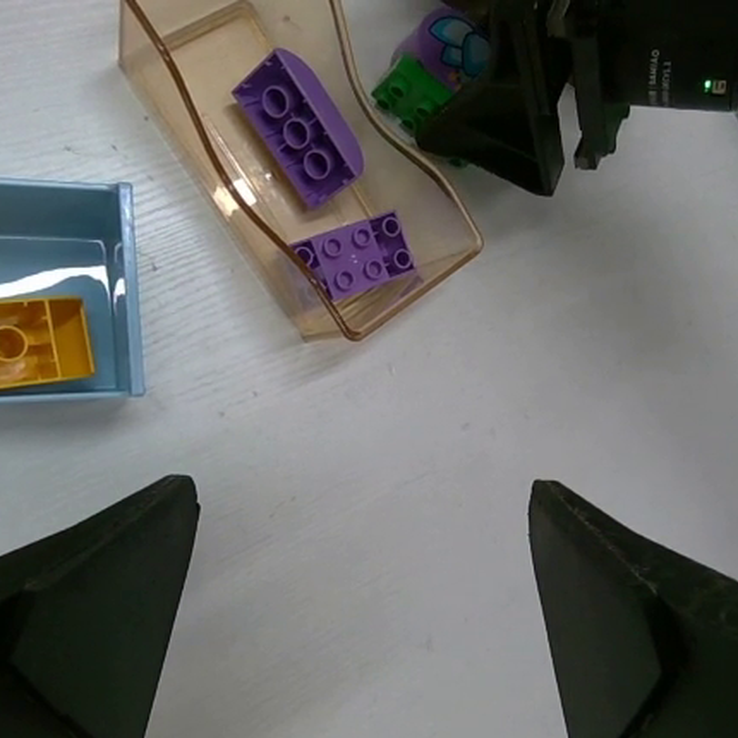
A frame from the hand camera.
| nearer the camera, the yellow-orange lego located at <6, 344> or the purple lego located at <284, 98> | the yellow-orange lego |
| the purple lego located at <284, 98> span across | 3.7 centimeters |
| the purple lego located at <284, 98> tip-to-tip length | 6.3 centimeters |
